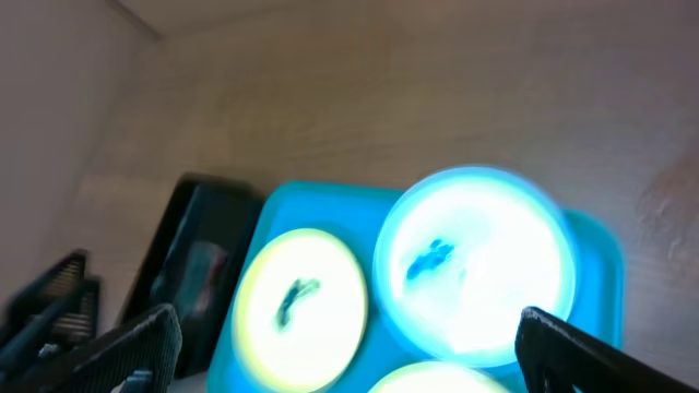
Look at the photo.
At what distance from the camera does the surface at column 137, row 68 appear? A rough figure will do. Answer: 93 centimeters
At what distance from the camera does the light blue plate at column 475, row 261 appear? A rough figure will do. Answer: 35 centimeters
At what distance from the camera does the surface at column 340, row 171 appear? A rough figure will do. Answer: 48 centimeters
